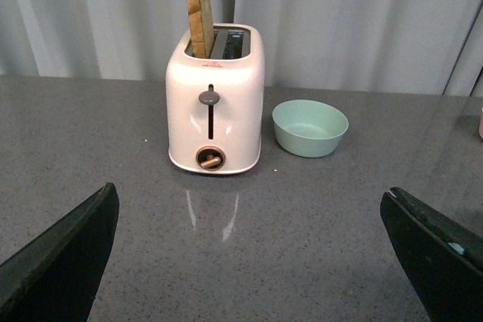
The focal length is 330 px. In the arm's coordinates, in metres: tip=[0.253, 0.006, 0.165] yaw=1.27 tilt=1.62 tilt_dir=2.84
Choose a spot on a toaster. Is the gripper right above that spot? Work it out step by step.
Toaster: at (216, 101)
Spot straight below the gripper: below the picture
Offset right in the picture: about -0.005 m
Offset up in the picture: about 0.269 m
Picture right, in the arm's axes = (cos(yaw), sin(yaw)) = (cos(1.27), sin(1.27)) = (0.296, 0.955)
Picture up, in the arm's axes = (-sin(yaw), cos(yaw)) = (-0.955, 0.296)
Move = offset right * picture right + offset up * picture up = -0.005 * (0.296, 0.955) + 0.269 * (-0.955, 0.296) = (-0.258, 0.075) m
Goal = tip + move = (0.253, 0.006) + (-0.258, 0.075) = (-0.005, 0.081) m
Length of the move = sqrt((-0.258)^2 + 0.075^2) = 0.269 m
Lined up (within 0.02 m)? 0.269 >= 0.02, so no
